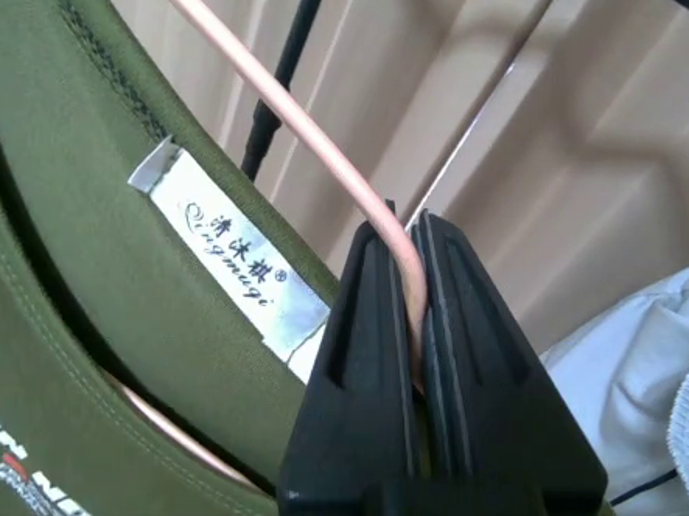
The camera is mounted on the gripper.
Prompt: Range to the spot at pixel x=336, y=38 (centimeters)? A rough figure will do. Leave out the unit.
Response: 66

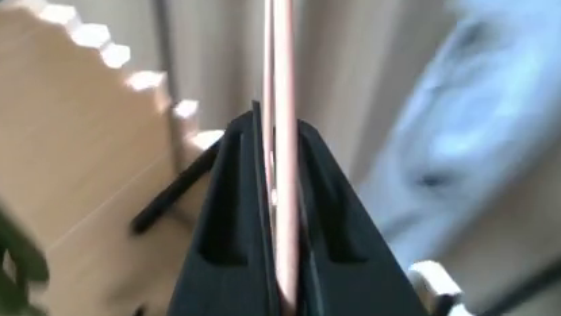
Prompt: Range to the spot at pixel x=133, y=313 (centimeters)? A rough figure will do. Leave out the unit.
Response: 105

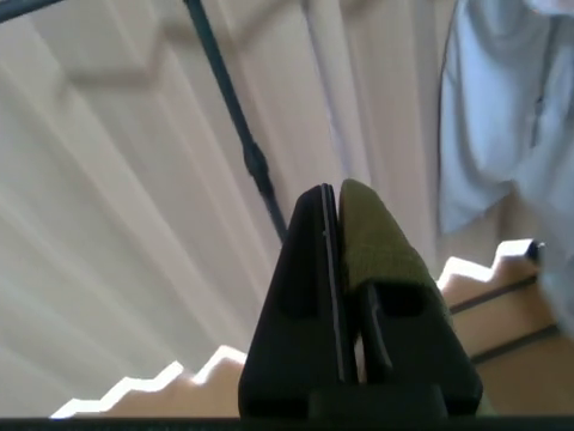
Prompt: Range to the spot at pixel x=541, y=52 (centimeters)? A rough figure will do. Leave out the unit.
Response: 66

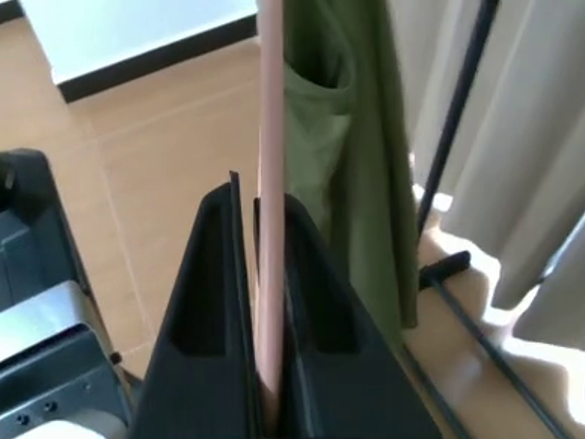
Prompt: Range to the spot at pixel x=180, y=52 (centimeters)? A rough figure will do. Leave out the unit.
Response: 189

